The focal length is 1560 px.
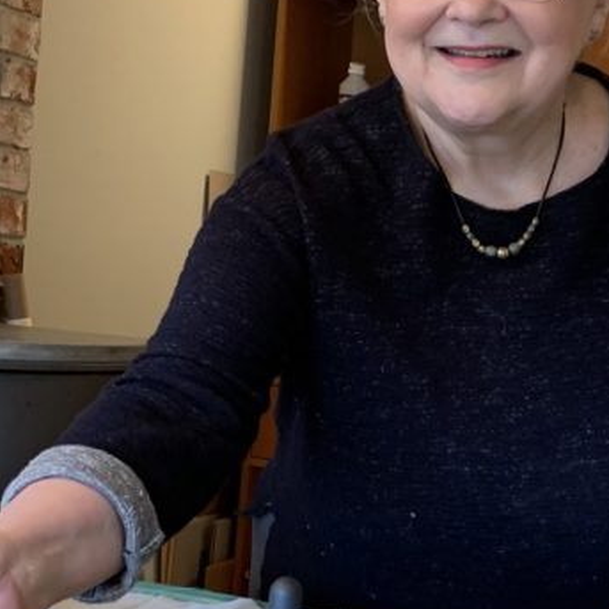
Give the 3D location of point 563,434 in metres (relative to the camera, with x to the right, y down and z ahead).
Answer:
(0.24, 0.12, 1.42)

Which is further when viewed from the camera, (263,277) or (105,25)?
(105,25)

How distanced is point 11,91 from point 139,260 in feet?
2.35

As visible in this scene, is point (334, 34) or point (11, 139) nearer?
point (11, 139)

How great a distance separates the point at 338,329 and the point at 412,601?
262 millimetres

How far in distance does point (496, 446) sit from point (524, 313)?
13cm

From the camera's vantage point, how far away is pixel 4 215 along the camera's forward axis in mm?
2948

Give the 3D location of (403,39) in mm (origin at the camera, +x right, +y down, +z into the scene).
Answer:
(88, -234, 1386)

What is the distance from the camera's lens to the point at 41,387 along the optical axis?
2.17 m

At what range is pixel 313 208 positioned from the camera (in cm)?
146

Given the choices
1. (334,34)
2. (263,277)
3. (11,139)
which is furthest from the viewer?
(334,34)

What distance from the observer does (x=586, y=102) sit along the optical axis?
1557 millimetres

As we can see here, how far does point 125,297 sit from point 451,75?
2.22 m

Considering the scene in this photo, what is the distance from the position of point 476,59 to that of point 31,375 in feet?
3.28

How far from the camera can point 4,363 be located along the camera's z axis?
83.3 inches

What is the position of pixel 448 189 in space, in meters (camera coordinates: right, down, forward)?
(0.14, -0.11, 1.49)

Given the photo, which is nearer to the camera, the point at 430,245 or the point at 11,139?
the point at 430,245

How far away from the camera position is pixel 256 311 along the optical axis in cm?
138

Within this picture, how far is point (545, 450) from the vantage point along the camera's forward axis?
1415 millimetres

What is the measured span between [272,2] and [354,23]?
286mm

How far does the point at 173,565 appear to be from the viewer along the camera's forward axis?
3610mm

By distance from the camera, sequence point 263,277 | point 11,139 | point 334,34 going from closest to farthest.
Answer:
point 263,277
point 11,139
point 334,34

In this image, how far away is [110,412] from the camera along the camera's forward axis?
125cm
